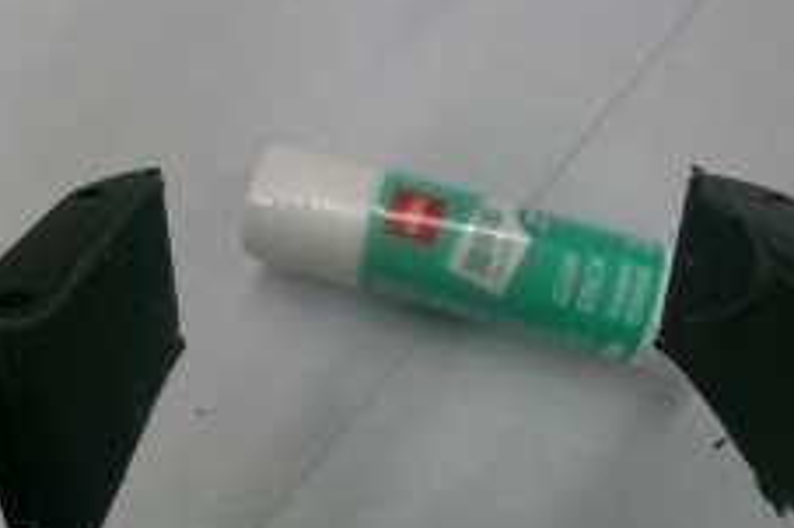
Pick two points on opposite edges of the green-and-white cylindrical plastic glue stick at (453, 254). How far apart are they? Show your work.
Actual size ~ 2.3 cm
Edge pixels: (439, 309), (469, 194)
Size in the image = sqrt((469 - 439)**2 + (309 - 194)**2) = 119 px
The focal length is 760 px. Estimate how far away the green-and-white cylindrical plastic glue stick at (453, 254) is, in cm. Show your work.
Distance from the camera = focal length * actual size / size in the image = 760 * 2.3 / 119 = 14.7 cm
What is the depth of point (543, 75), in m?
0.178
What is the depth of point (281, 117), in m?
0.180
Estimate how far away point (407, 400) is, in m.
0.165
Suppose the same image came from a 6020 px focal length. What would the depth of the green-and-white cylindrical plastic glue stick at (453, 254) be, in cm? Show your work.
Distance from the camera = focal length * actual size / size in the image = 6020 * 2.3 / 119 = 116.4 cm
